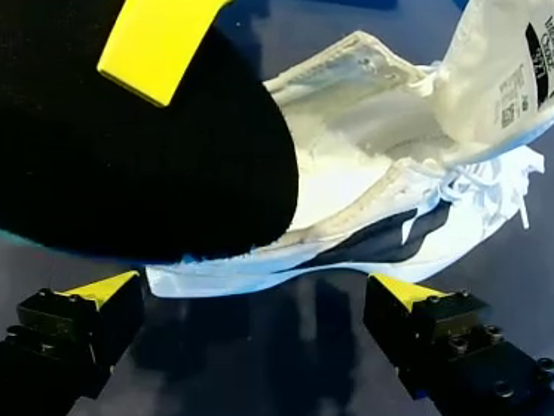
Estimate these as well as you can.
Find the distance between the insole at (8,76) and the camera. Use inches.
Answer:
approximately 1.4 inches
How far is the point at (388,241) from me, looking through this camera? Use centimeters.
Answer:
approximately 14.3 centimeters
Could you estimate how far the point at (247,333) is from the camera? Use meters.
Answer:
approximately 0.179 meters
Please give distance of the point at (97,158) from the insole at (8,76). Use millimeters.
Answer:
approximately 24 millimeters
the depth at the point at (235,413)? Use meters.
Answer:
approximately 0.161 meters
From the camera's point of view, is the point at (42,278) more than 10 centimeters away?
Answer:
yes
